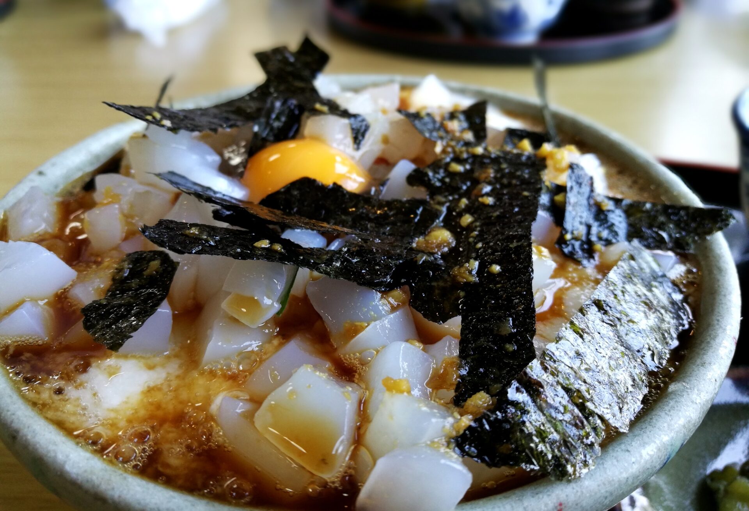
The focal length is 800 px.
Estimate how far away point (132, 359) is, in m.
0.20
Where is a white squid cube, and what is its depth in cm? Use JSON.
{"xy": [179, 162], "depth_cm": 23.4}
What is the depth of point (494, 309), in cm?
19.5
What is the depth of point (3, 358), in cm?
19.3
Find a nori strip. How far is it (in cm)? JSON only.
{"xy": [284, 251], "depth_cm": 19.7}
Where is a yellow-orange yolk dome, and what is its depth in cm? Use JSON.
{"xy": [300, 165], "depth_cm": 24.3}
